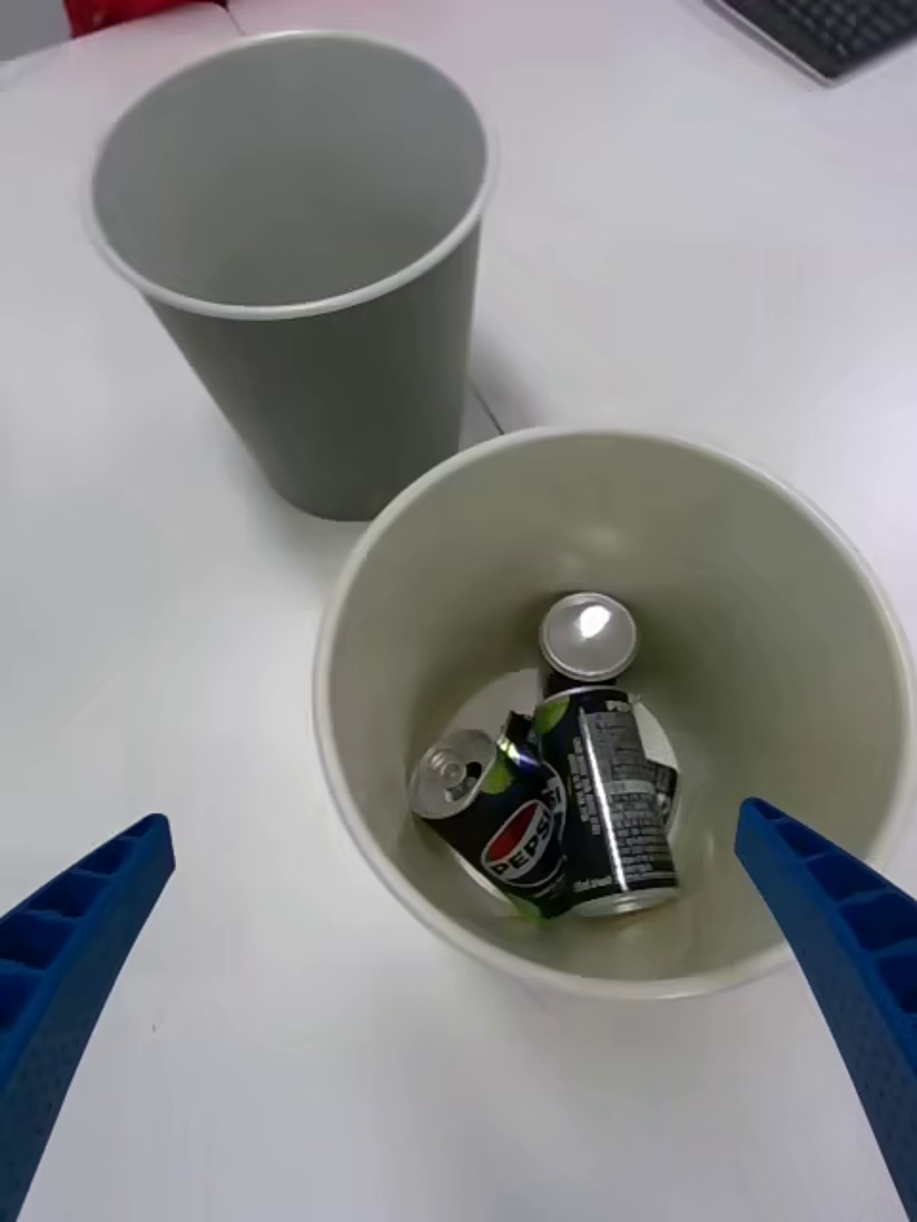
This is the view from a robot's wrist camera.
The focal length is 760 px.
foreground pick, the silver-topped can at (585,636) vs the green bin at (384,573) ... The green bin
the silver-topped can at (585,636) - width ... 0.05 meters
